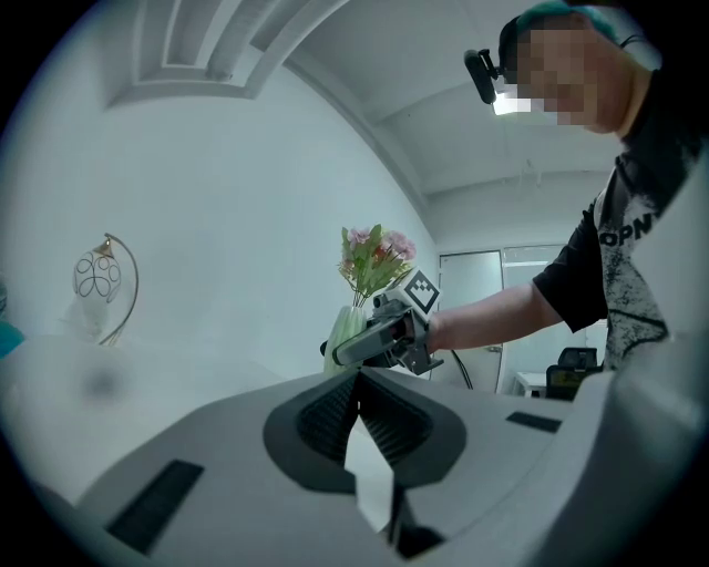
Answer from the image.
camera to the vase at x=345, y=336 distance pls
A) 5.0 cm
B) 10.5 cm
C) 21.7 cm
C
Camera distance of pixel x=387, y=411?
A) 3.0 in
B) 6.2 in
A
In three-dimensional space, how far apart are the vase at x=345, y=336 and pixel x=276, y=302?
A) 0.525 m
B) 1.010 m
A
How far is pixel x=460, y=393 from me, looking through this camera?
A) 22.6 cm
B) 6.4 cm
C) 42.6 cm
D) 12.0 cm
B
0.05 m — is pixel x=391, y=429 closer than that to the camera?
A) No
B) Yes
A
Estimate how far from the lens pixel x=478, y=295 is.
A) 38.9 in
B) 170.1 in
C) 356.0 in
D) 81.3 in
D
